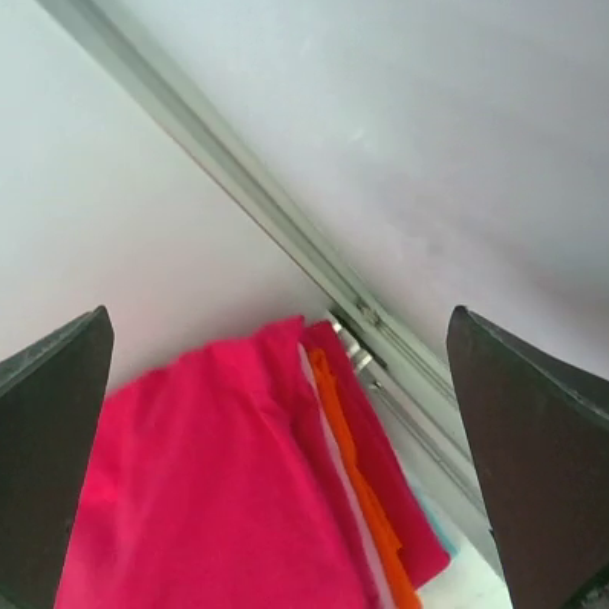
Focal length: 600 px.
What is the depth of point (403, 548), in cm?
36.9
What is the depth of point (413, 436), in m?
0.446
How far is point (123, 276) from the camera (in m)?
0.419
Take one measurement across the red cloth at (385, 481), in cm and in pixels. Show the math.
True size ≈ 19.0 cm
Edges: (309, 327), (433, 576)
Apparent size = √((433 − 309)² + (576 − 327)²) = 278 px
